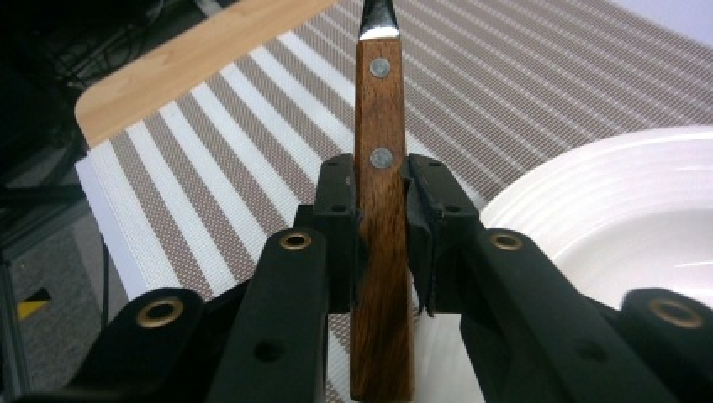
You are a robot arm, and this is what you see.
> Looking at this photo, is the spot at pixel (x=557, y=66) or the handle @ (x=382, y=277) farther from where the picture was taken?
the spot at pixel (x=557, y=66)
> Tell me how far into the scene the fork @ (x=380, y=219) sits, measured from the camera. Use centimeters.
10.2 centimeters
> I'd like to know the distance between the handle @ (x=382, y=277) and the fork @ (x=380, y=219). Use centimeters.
1.6 centimeters
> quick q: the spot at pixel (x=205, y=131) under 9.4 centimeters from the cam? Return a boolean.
false
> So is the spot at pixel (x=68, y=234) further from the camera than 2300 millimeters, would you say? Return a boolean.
false
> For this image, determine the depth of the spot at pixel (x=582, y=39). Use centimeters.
20.6 centimeters
